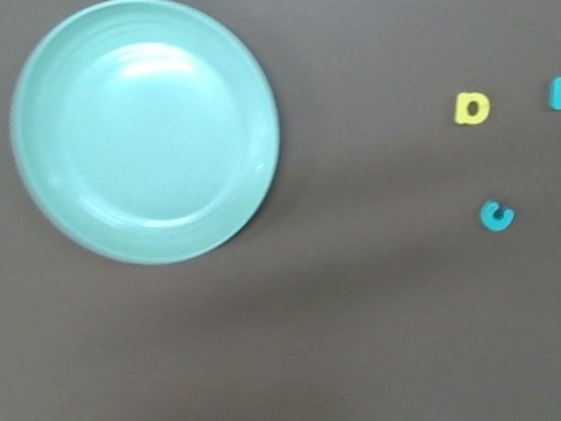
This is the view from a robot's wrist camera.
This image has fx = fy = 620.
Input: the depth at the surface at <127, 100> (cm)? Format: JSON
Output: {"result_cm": 48.0}
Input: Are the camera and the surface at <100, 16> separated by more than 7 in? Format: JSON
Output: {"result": true}
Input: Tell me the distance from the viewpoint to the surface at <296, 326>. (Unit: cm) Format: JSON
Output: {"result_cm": 52.8}
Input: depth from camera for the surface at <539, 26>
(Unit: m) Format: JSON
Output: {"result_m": 0.469}
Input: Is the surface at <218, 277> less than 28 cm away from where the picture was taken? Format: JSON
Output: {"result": false}
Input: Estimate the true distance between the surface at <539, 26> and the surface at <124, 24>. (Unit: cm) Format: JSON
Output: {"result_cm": 31.3}
